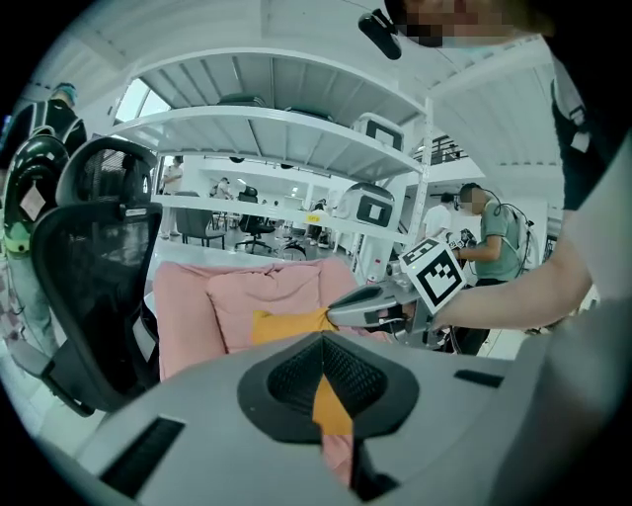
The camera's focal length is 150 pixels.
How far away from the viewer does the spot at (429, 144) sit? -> Approx. 634 millimeters.
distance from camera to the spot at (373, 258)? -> Approx. 1264 millimeters.
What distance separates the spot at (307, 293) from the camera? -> Approx. 502 millimeters.
